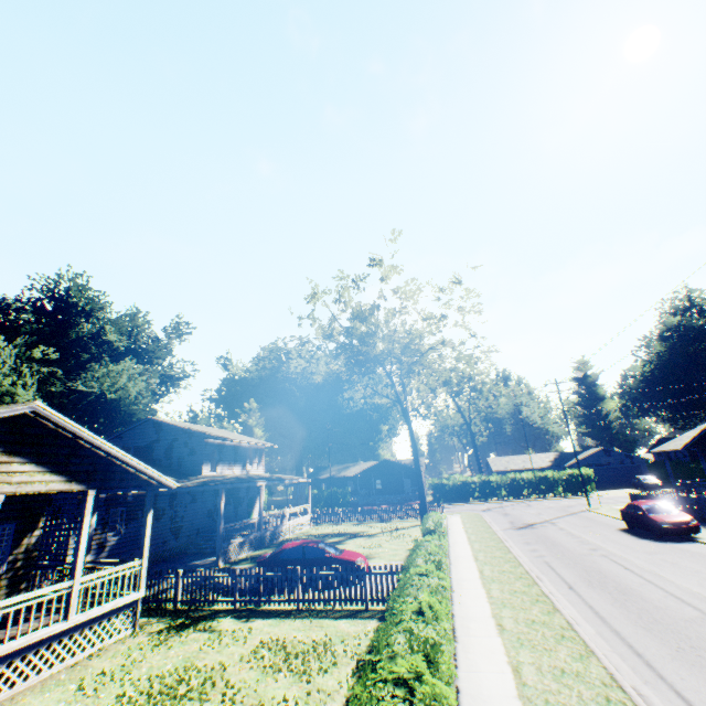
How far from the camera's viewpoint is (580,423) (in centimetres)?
7194

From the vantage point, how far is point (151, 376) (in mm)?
41750

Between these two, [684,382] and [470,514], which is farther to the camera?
[684,382]

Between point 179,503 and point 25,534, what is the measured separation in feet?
40.1

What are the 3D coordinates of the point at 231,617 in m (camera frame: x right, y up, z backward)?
(-4.24, -9.18, -12.27)

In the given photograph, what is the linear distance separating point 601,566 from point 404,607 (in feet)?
41.0

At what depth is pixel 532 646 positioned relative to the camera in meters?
8.54

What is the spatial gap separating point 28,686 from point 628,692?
13.5 metres

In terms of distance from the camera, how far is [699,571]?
1312 centimetres

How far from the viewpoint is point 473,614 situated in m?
10.7

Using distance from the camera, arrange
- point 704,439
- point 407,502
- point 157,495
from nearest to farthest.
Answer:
1. point 157,495
2. point 704,439
3. point 407,502

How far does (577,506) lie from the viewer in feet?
110

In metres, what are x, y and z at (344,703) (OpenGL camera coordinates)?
(-0.17, -7.08, -7.13)

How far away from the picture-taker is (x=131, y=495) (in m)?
21.0

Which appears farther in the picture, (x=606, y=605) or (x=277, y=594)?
(x=277, y=594)

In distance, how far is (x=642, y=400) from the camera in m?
72.4

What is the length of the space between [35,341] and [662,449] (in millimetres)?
58268

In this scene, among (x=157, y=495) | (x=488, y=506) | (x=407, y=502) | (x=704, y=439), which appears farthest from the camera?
(x=407, y=502)

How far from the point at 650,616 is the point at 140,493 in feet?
79.9

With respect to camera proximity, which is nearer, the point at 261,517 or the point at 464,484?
the point at 261,517

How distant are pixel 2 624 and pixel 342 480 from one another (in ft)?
184

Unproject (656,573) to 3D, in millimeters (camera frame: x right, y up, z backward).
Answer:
(11528, -8348, -13391)

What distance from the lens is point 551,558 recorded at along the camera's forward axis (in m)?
16.5
